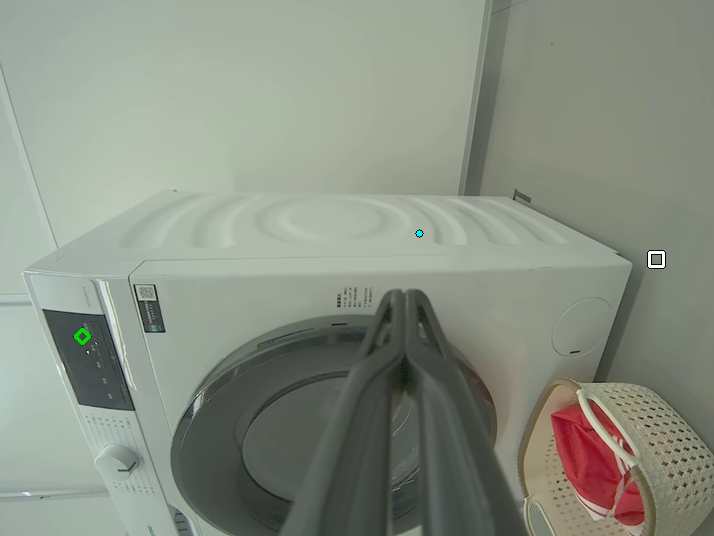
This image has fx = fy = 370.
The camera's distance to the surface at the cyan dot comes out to 488 mm.
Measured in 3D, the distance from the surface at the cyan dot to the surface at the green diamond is 400 mm.
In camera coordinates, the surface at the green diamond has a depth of 409 mm.
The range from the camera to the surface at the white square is 431 mm.
